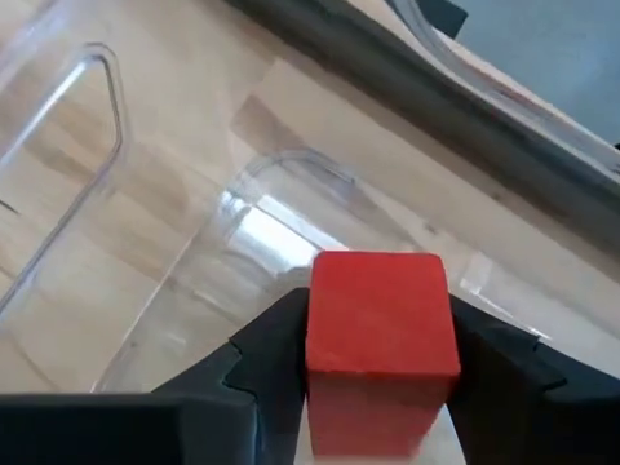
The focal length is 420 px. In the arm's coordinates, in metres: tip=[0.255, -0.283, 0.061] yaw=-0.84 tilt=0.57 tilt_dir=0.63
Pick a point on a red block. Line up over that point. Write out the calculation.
Red block: at (377, 320)
Where the gripper would land: (375, 303)
Error right in the image ≈ -0.003 m
Error up in the image ≈ -0.004 m
Image right, in the arm's axes = (cos(yaw), sin(yaw)) = (cos(-0.84), sin(-0.84)) = (0.667, -0.745)
Image up, in the arm's axes = (-sin(yaw), cos(yaw)) = (0.745, 0.667)
Move = error right × image right + error up × image up = -0.003 × (0.667, -0.745) + (-0.004) × (0.745, 0.667) = (-0.005, 0.000) m
Target = tip + move = (0.255, -0.283) + (-0.005, 0.000) = (0.250, -0.283) m
Length of the move = √((-0.005)² + 0.000²) = 0.005 m
Already lined up (within 0.02 m)? 0.005 < 0.02, so yes
